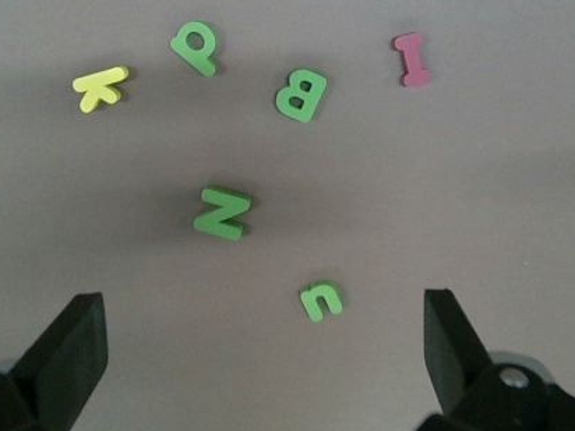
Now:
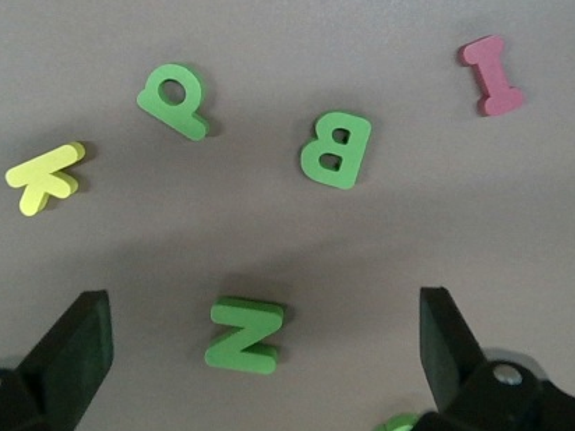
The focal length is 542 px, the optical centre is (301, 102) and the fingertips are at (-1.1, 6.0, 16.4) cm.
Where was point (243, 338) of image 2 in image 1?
[221, 213]
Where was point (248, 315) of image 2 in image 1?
[227, 198]
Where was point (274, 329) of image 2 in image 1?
[243, 210]
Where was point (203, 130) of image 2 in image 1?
[212, 69]
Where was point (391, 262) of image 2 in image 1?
[329, 177]
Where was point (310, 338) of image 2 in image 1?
[267, 220]
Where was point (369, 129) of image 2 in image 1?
[325, 84]
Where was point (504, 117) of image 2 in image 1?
[416, 89]
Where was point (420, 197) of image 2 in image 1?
[354, 135]
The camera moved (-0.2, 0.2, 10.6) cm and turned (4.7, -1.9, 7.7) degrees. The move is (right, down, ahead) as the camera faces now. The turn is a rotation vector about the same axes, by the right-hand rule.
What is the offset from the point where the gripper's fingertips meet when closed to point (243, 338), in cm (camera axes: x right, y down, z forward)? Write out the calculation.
Same point in image 1: (221, 213)
Lens distortion: small
With the camera's turn undone = (221, 213) rotated by (-4.7, 1.9, -7.7) degrees = (257, 268)
Parallax in y = 268 - 338 = -70 px
Pixels from centre = 268 - 102 = 166 px
Depth = (focal length * move down - pixels from centre * move ahead) / parallax = (542 * 0.2 - 166 * 10.6) / (-70) = (108.4 - 1759.6) / (-70) = -1651.2 / (-70) = 23.6 cm
Right of the camera = (x - centre x) * depth / focal length = (243 - 301) * 23.6 / 542 = -2.5 cm
Down from the camera = (y - centre y) * depth / focal length = (338 - 102) * 23.6 / 542 = 10.3 cm
From the fingertips = (right, down, depth) - fingertips = (-2.5, 10.3, 23.6) - (-1.1, 6.0, 16.4) = (-1.4, 4.3, 7.2) cm
Between the fingers? no
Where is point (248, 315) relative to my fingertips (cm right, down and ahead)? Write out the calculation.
Same point in image 1: (227, 198)
Lens distortion: small
With the camera's turn undone = (227, 198) rotated by (-4.7, 1.9, -7.7) degrees = (261, 252)
Parallax in y = 252 - 315 = -63 px
Pixels from centre = 252 - 102 = 150 px
Depth = (focal length * move down - pixels from centre * move ahead) / parallax = (542 * 0.2 - 150 * 10.6) / (-63) = (108.4 - 1590) / (-63) = -1481.6 / (-63) = 23.5 cm
Right of the camera = (x - centre x) * depth / focal length = (248 - 301) * 23.5 / 542 = -2.3 cm
Down from the camera = (y - centre y) * depth / focal length = (315 - 102) * 23.5 / 542 = 9.2 cm
From the fingertips = (right, down, depth) - fingertips = (-2.3, 9.2, 23.5) - (-1.1, 6.0, 16.4) = (-1.2, 3.2, 7.1) cm
Between the fingers? no
